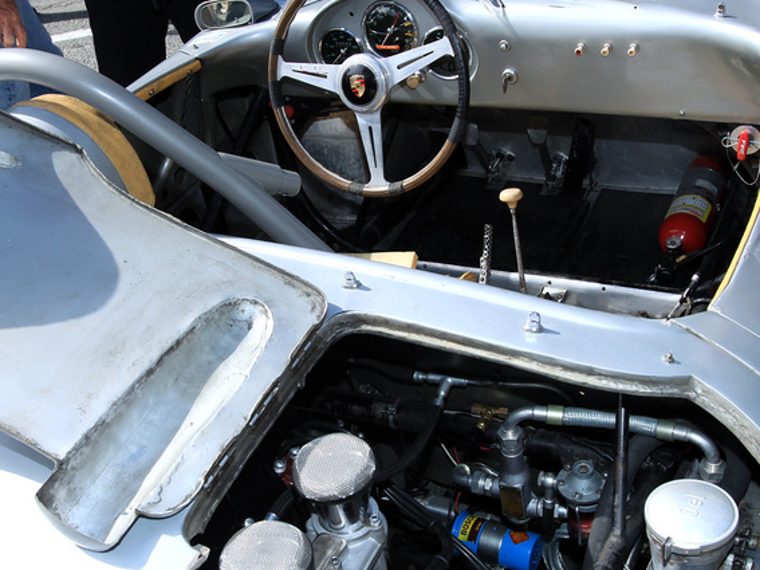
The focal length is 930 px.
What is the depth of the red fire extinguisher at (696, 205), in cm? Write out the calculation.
Opposite edges: (712, 158), (673, 250)
Physical span: about 26.7 cm
Apparent span = sqrt((712 - 673)^2 + (250 - 158)^2) = 100 px
Distance = focal length * physical span / apparent span = 930 * 26.7 / 100 = 248.3 cm
